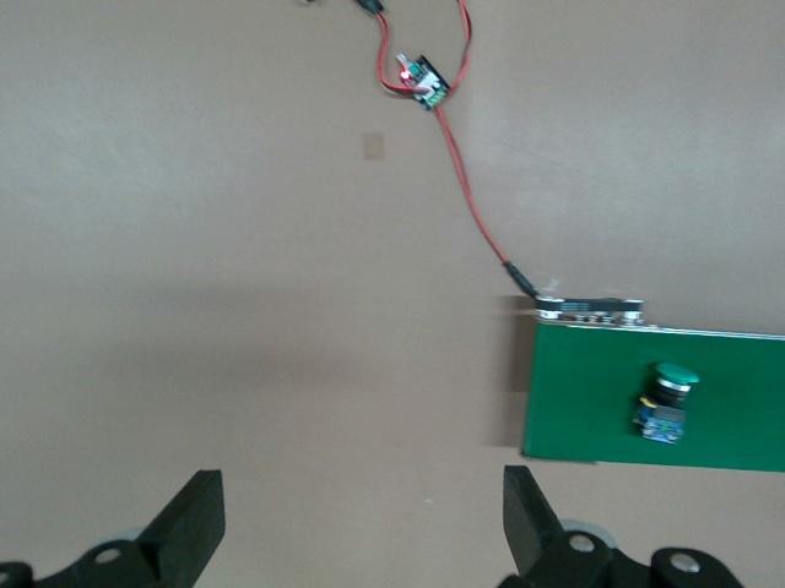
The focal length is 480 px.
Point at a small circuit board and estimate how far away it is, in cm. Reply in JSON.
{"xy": [421, 76], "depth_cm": 51.0}
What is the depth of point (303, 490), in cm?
60.1
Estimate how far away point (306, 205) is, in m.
0.543
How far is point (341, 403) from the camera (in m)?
0.582
